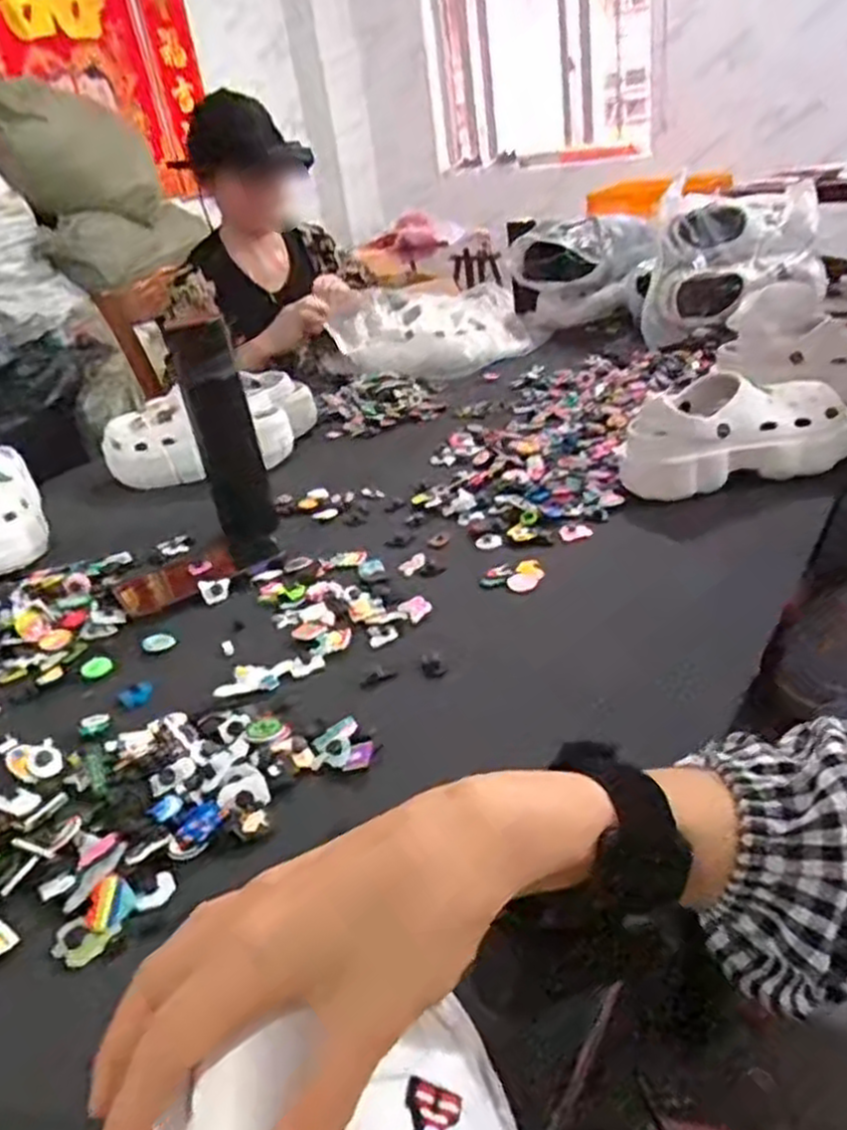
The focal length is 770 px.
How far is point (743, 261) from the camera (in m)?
1.242
